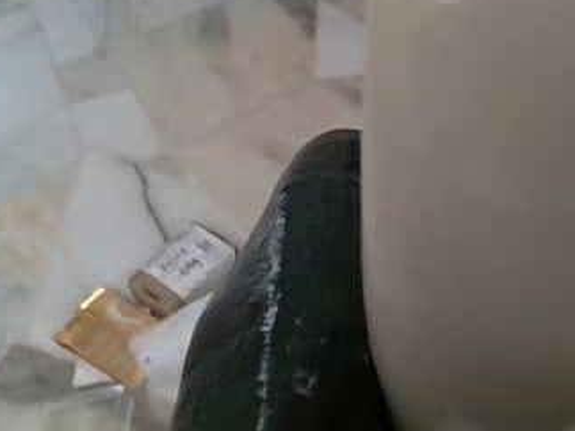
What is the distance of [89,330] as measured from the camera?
0.940 meters

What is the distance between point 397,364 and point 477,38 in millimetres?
29

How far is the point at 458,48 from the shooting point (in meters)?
0.058

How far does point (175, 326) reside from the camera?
0.906 meters

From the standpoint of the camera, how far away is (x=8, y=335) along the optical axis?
966 mm

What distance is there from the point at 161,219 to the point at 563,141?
103.4 centimetres

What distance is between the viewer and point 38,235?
3.499 feet

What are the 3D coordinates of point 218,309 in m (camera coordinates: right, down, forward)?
(-0.006, 0.009, 0.071)

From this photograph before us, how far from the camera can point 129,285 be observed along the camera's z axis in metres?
0.978

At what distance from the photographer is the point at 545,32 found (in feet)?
0.178

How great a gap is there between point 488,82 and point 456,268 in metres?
0.018

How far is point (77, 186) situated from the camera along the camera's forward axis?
3.696 ft

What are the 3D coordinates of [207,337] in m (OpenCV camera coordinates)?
(-0.007, 0.011, 0.068)

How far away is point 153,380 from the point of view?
2.924 feet

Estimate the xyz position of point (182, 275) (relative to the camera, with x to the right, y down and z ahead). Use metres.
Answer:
(-0.132, 0.076, 0.960)

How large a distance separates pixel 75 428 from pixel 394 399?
883 millimetres
